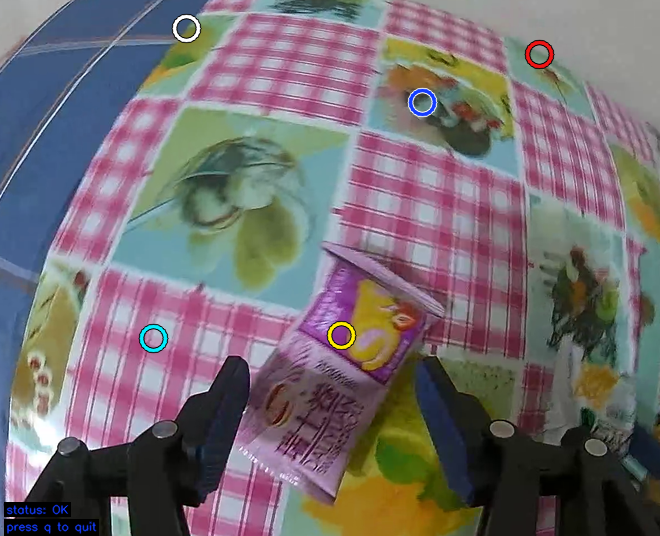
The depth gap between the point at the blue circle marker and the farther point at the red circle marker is 6 centimetres.
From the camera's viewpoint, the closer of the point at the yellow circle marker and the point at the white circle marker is the point at the yellow circle marker.
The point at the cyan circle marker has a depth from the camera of 15 centimetres.
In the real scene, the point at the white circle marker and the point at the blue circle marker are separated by 22 centimetres, point to point.
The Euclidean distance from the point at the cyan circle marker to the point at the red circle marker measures 45 centimetres.
